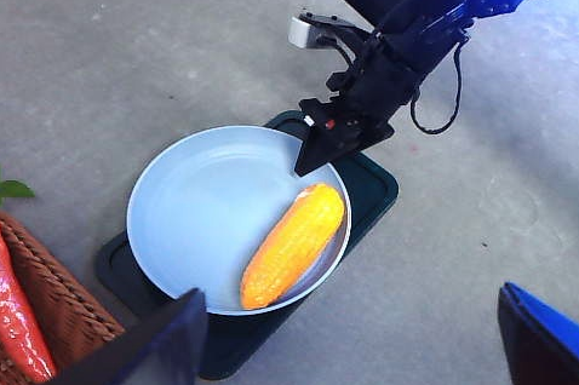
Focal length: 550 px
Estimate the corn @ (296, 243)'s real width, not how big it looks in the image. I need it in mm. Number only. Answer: 47
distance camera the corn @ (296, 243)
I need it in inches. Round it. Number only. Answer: 19
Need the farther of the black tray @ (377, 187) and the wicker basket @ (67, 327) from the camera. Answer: black tray
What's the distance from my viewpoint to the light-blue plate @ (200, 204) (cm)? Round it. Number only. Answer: 54
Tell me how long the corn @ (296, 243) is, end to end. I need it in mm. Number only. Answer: 136
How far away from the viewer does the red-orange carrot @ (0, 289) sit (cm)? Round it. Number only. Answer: 41
